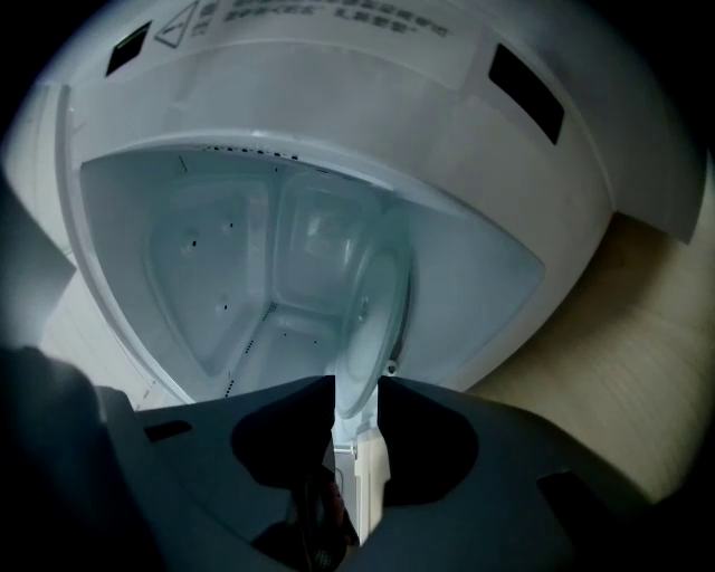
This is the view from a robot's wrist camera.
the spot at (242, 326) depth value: 24.8 centimetres.
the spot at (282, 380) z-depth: 24.2 centimetres.
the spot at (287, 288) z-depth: 30.6 centimetres.
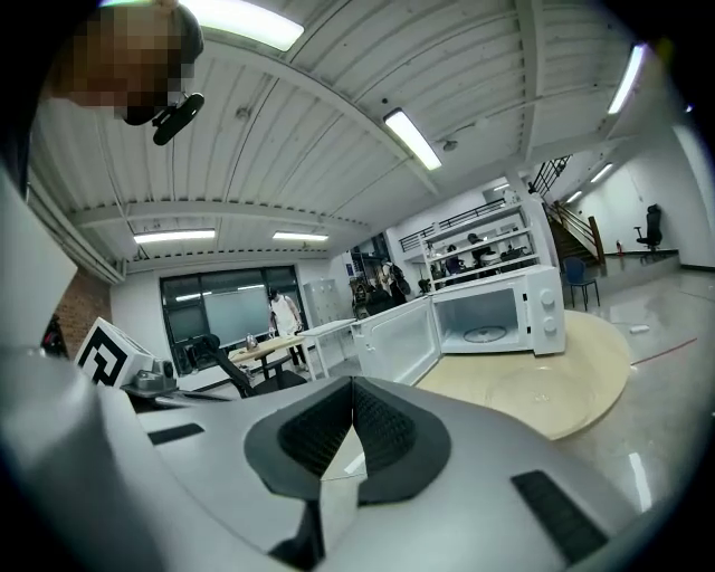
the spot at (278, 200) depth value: 238.0 centimetres.
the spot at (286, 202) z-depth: 249.4 centimetres.
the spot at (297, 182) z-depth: 211.3 centimetres.
